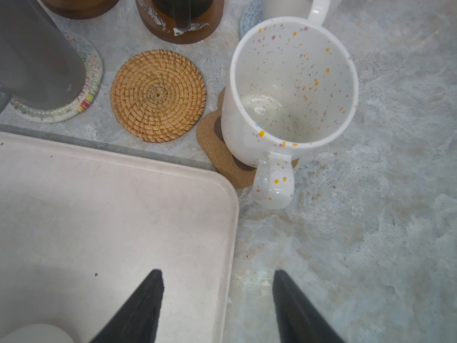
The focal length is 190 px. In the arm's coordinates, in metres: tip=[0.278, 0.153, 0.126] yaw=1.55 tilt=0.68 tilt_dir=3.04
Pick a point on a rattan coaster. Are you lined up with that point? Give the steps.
Rattan coaster: pixel (158, 95)
Spot straight below the gripper: (208, 245)
Gap right in the image ≈ -0.059 m
Gap up in the image ≈ 0.155 m
Image right, in the arm's axes = (cos(yaw), sin(yaw)) = (cos(1.55), sin(1.55)) = (0.021, 1.000)
Image up, in the arm's axes = (-sin(yaw), cos(yaw)) = (-1.000, 0.021)
Move = gap right * image right + gap up * image up = -0.059 * (0.021, 1.000) + 0.155 * (-1.000, 0.021) = (-0.156, -0.056) m
Target = tip + move = (0.278, 0.153) + (-0.156, -0.056) = (0.122, 0.097) m
Distance to move = sqrt((-0.156)^2 + (-0.056)^2) = 0.166 m
Lined up (within 0.02 m)? 0.166 >= 0.02, so no
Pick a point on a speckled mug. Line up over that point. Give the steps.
Speckled mug: pixel (291, 87)
Spot straight below the gripper: (208, 245)
Gap right in the image ≈ 0.081 m
Gap up in the image ≈ 0.146 m
Image right, in the arm's axes = (cos(yaw), sin(yaw)) = (cos(1.55), sin(1.55)) = (0.021, 1.000)
Image up, in the arm's axes = (-sin(yaw), cos(yaw)) = (-1.000, 0.021)
Move = gap right * image right + gap up * image up = 0.081 * (0.021, 1.000) + 0.146 * (-1.000, 0.021) = (-0.144, 0.084) m
Target = tip + move = (0.278, 0.153) + (-0.144, 0.084) = (0.134, 0.237) m
Distance to move = sqrt((-0.144)^2 + 0.084^2) = 0.167 m
Already lined up (within 0.02 m)? 0.167 >= 0.02, so no
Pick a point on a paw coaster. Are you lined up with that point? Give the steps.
Paw coaster: pixel (213, 146)
Spot straight below the gripper: (208, 245)
Gap right in the image ≈ 0.004 m
Gap up in the image ≈ 0.098 m
Image right, in the arm's axes = (cos(yaw), sin(yaw)) = (cos(1.55), sin(1.55)) = (0.021, 1.000)
Image up, in the arm's axes = (-sin(yaw), cos(yaw)) = (-1.000, 0.021)
Move = gap right * image right + gap up * image up = 0.004 * (0.021, 1.000) + 0.098 * (-1.000, 0.021) = (-0.098, 0.006) m
Target = tip + move = (0.278, 0.153) + (-0.098, 0.006) = (0.180, 0.159) m
Distance to move = sqrt((-0.098)^2 + 0.006^2) = 0.098 m
Lined up (within 0.02 m)? 0.098 >= 0.02, so no
